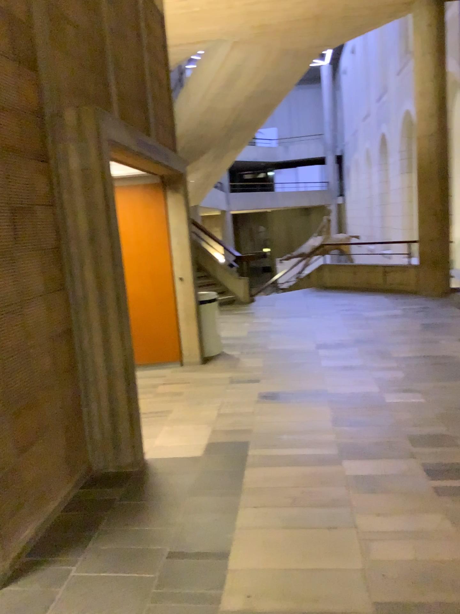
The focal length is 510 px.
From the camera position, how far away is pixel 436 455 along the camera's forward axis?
3.13m

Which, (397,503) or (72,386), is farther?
(72,386)

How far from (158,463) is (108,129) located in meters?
2.15

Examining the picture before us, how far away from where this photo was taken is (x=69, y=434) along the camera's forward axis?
305 cm

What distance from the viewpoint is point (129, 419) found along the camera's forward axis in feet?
10.9

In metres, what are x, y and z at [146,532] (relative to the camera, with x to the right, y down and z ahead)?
(-0.42, 1.17, 2.58)

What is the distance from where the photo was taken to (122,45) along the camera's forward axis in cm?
423

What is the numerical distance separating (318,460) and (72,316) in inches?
70.4

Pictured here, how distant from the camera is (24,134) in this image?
2697mm

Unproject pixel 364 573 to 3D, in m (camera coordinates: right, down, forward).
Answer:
(0.58, 1.16, 2.17)

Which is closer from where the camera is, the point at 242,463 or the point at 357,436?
the point at 242,463

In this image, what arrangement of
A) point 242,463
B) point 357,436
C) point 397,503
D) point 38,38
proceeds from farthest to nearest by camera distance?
point 357,436 > point 242,463 > point 38,38 > point 397,503

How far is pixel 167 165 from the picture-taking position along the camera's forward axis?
4.64 m

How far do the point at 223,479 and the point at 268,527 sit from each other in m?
0.58

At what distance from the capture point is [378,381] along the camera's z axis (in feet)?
15.0

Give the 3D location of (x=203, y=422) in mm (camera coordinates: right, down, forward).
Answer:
(-199, 957, 4012)

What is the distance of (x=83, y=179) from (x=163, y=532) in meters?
2.03

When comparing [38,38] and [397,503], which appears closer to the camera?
[397,503]

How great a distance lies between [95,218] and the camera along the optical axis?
10.2 feet

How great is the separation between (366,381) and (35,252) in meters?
3.09

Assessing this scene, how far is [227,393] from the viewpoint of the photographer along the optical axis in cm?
464

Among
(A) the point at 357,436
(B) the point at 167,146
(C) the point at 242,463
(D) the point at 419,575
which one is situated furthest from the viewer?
(B) the point at 167,146

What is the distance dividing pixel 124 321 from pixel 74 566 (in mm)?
1396
